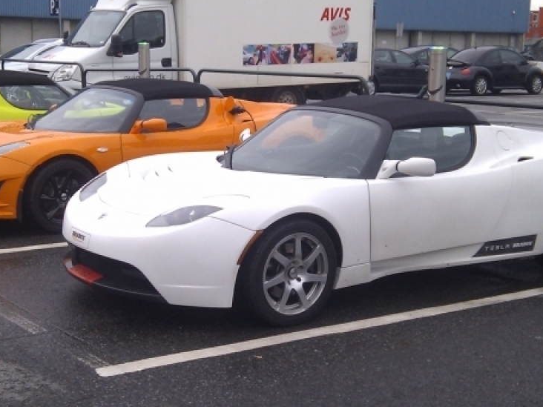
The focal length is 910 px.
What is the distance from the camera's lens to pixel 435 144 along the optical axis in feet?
21.2

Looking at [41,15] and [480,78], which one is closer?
[480,78]

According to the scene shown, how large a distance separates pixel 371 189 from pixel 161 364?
6.11 feet

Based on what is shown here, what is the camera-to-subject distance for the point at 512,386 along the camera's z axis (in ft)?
15.6

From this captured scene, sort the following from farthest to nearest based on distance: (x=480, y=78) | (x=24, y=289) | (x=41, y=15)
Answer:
(x=41, y=15), (x=480, y=78), (x=24, y=289)

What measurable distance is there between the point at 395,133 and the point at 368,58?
13685mm

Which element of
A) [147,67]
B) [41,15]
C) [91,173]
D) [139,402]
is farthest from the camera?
[41,15]

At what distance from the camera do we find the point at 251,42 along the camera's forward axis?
1773cm

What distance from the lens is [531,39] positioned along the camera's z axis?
2687 inches

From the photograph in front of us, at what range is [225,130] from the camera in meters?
9.14

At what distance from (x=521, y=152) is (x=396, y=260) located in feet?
4.85

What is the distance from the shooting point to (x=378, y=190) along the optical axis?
5.92 meters

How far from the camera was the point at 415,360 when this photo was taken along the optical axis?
16.8 feet

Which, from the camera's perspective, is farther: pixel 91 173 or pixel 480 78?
pixel 480 78

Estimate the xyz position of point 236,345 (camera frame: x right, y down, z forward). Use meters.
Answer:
(-0.20, 0.82, 5.23)

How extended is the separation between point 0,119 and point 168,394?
6.81m

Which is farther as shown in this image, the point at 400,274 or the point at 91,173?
the point at 91,173

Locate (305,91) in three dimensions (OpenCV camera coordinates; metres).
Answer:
(0.68, -2.26, 18.36)

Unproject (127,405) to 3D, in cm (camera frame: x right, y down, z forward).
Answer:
(-69, 96, 433)

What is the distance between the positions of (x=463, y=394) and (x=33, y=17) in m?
40.4

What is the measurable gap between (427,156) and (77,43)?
12.2m

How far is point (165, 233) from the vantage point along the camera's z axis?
5.30 meters

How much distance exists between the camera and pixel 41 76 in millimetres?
11011
